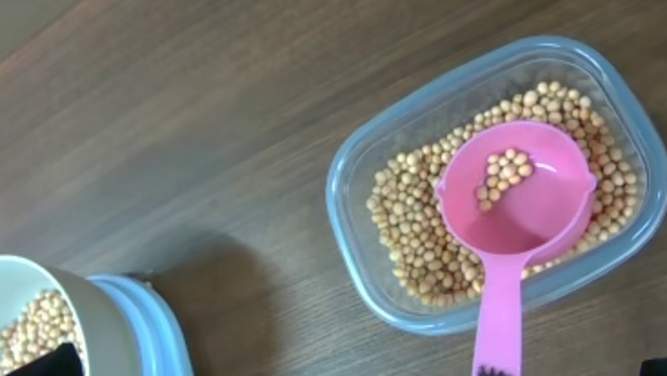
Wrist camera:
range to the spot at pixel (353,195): 33 centimetres.
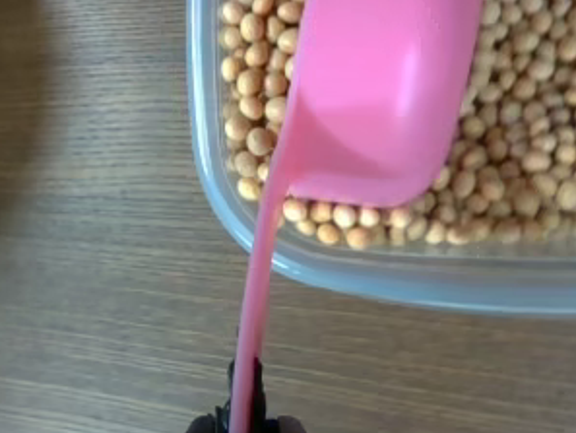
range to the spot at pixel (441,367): 23 centimetres.
